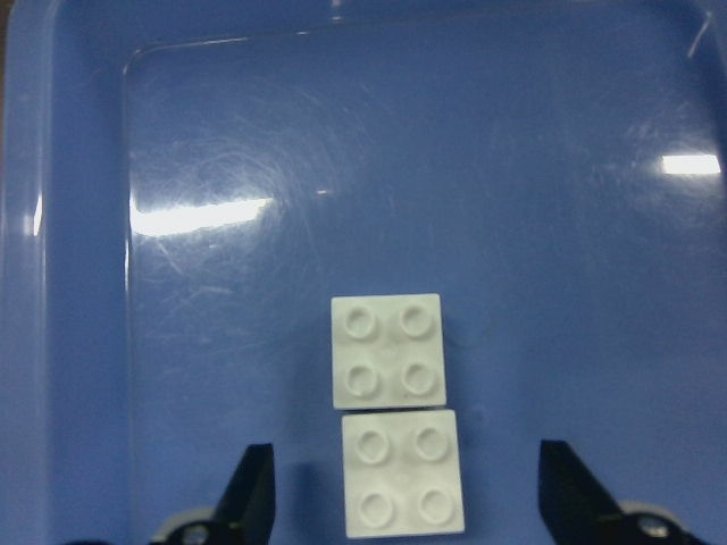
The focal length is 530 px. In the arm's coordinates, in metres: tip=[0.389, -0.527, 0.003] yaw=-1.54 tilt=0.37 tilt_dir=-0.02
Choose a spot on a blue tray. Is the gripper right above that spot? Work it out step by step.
Blue tray: pixel (514, 159)
Going straight down, the gripper lands at: (404, 462)
Error right in the picture ≈ 0.041 m
Error up in the picture ≈ 0.099 m
Picture right, in the arm's axes = (cos(yaw), sin(yaw)) = (cos(-1.54), sin(-1.54)) = (0.031, -1.000)
Picture up, in the arm's axes = (-sin(yaw), cos(yaw)) = (1.000, 0.031)
Move = error right × picture right + error up × picture up = 0.041 × (0.031, -1.000) + 0.099 × (1.000, 0.031) = (0.100, -0.038) m
Target = tip + move = (0.389, -0.527) + (0.100, -0.038) = (0.489, -0.565) m
Distance to move = √(0.100² + (-0.038)²) = 0.107 m
Lined up (within 0.02 m)? 0.107 ≥ 0.02, so no
